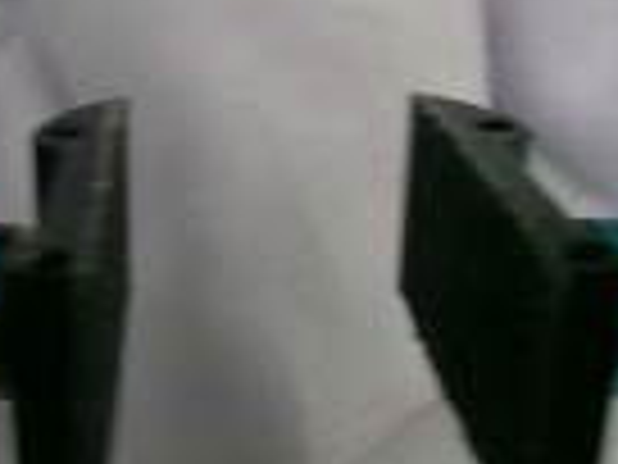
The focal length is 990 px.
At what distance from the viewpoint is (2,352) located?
0.08 meters

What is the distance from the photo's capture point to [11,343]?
0.08m

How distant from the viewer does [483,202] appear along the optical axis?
0.09m

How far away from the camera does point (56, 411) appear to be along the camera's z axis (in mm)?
77

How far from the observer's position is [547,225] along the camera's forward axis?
0.09 m

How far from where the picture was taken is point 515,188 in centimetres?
9.2

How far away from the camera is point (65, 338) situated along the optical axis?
0.08 metres

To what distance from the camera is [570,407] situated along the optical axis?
8.2cm
